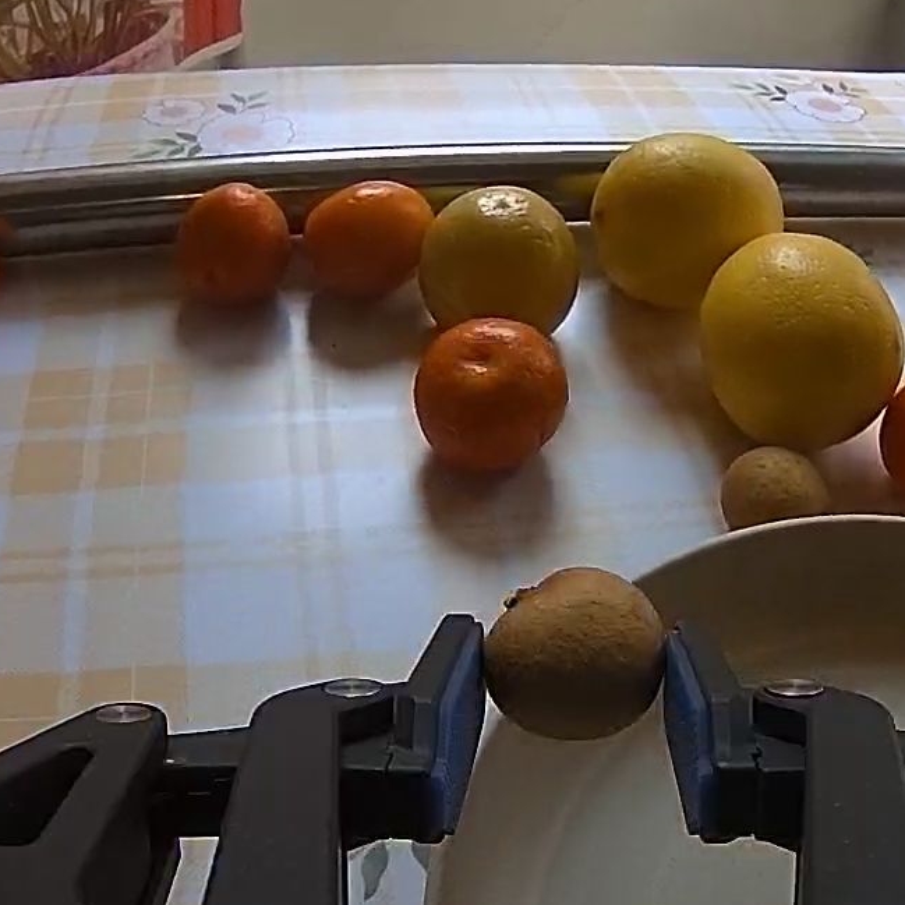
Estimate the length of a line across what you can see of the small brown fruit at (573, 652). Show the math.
True size ≈ 2.4 cm
Opposite edges: (573, 568), (573, 739)
Size in the image = 739 − 568 = 171 px
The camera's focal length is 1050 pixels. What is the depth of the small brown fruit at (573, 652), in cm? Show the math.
Depth = focal length × true size / size in the image = 1050 × 2.4 / 171 = 14.7 cm
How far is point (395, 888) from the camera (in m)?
0.18
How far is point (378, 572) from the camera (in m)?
0.24
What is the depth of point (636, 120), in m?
0.44
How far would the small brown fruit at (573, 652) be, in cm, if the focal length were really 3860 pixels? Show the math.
Depth = focal length × true size / size in the image = 3860 × 2.4 / 171 = 54.2 cm
